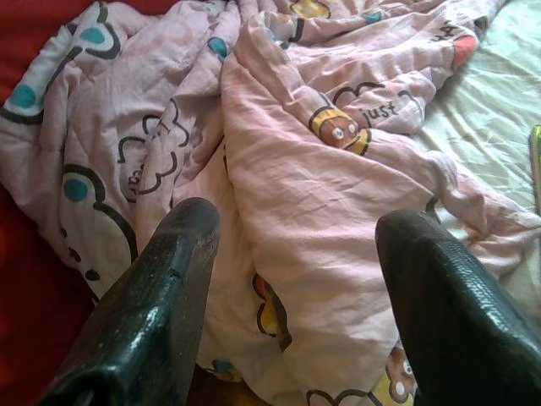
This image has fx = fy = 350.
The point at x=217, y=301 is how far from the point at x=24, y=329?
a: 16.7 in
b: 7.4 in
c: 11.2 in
c
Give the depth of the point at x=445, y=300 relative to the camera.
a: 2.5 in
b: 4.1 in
a
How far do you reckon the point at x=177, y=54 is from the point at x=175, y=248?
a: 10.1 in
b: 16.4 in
b
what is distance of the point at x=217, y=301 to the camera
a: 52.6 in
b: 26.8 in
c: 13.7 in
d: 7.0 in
c
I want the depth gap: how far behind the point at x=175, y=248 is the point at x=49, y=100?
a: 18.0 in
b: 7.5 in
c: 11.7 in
c
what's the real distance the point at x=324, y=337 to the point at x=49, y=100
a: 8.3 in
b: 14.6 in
b
